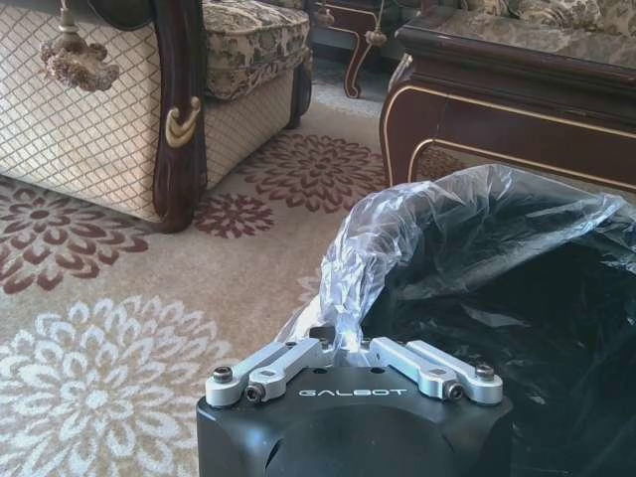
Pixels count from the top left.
**quick q: the point at 136,48 under 4 feet from the cam? Yes or no?**
yes

**Depth check: which is nearer the camera, the point at 260,168 or the point at 261,231?**
the point at 261,231

**need distance the point at 136,48 to the point at 259,182
Measure in feet.**
2 feet

**What is the distance between the point at 260,168 and the point at 261,231, measured point to point (feet)?**
1 foot

**How far is the point at 376,126 to the point at 308,16 (feet)?**
2 feet

**Which is further into the scene, the point at 259,182 or the point at 191,38?**
the point at 259,182

